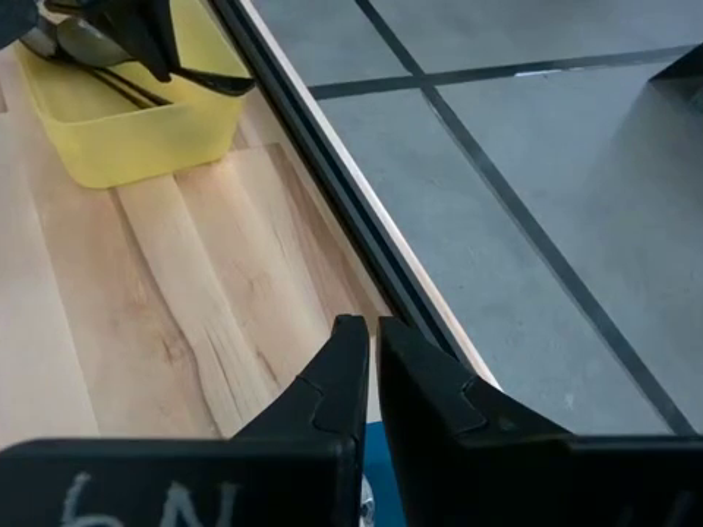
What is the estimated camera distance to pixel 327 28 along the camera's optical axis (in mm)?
1909

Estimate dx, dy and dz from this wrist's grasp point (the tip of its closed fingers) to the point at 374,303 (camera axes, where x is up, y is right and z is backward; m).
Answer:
(-0.009, 0.008, -0.211)

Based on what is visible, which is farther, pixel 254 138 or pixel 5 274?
pixel 254 138

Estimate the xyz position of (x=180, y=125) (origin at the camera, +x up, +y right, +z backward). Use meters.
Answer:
(0.087, -0.108, -0.296)

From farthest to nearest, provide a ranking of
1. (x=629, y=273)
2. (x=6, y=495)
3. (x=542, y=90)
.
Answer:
(x=542, y=90) > (x=629, y=273) > (x=6, y=495)

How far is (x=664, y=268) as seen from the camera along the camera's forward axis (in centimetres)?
167.8

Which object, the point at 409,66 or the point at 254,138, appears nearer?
the point at 254,138

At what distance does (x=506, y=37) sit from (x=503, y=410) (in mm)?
2515

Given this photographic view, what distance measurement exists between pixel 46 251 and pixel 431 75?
1.870 meters

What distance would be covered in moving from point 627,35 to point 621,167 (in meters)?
1.128

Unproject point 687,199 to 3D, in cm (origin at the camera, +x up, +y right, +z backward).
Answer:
(25.3, 133.6, -192.3)

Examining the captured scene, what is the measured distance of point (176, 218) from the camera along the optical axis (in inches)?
12.34

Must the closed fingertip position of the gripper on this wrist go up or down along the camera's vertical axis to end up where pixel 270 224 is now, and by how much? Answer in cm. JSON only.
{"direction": "up", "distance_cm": 4.5}

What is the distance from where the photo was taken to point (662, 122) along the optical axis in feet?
7.150

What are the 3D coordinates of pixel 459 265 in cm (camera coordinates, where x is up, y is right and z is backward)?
(-0.6, 32.0, -143.9)

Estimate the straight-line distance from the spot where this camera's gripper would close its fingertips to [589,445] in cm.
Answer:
7.2

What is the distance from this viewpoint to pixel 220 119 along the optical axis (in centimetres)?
31.0

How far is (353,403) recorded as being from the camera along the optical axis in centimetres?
6.8

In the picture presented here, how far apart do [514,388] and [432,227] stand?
52.3 cm

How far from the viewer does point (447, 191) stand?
5.221 ft

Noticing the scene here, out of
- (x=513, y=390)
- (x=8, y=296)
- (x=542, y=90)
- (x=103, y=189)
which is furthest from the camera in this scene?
(x=542, y=90)

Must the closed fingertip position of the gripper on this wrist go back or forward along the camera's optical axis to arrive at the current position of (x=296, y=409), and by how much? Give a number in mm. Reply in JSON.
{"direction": "back", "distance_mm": 44}

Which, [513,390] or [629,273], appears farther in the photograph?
[629,273]

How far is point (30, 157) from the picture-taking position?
1.010 feet

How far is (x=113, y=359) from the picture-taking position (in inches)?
10.13

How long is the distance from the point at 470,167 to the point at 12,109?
60.20 inches

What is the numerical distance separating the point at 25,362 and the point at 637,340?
162.5 centimetres
